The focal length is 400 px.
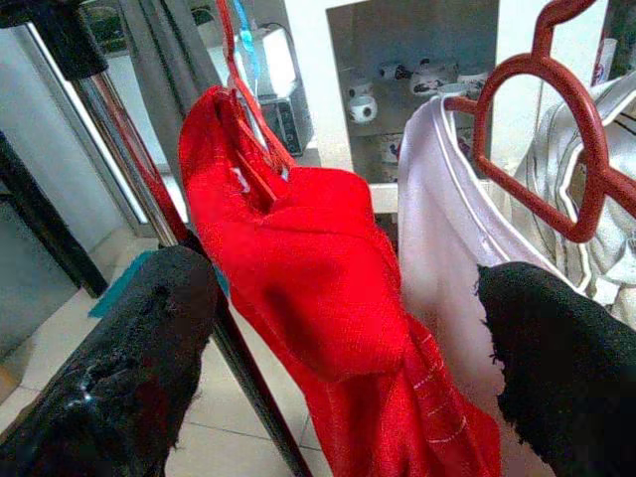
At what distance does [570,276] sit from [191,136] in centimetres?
26.5

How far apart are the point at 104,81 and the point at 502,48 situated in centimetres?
52.5

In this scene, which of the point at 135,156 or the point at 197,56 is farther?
the point at 197,56

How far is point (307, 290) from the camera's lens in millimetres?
163

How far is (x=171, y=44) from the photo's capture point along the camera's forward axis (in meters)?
0.924

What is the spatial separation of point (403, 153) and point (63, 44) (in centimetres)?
21.3

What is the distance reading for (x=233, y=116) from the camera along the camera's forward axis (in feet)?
0.929

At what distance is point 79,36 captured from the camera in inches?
7.89

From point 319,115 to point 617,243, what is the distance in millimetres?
538

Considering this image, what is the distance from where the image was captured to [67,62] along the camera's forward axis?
203mm

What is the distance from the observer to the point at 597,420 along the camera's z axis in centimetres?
6.4

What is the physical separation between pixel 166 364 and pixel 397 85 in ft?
2.609

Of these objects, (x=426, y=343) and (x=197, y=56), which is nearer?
(x=426, y=343)

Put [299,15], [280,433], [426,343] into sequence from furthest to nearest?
[299,15], [280,433], [426,343]

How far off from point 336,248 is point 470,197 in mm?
96

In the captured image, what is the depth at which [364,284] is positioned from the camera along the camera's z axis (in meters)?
0.154

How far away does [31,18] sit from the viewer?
19.0 centimetres

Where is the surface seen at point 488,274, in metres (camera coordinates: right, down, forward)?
(0.042, 0.010, 0.099)

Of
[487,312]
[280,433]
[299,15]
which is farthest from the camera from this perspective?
[299,15]

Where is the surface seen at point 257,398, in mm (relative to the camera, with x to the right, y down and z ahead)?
(-58, 157, 382)

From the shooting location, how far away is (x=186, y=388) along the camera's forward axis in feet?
0.247

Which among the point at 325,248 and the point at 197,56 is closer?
the point at 325,248

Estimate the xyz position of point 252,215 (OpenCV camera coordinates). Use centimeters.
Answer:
(-3.5, -1.0, 21.5)
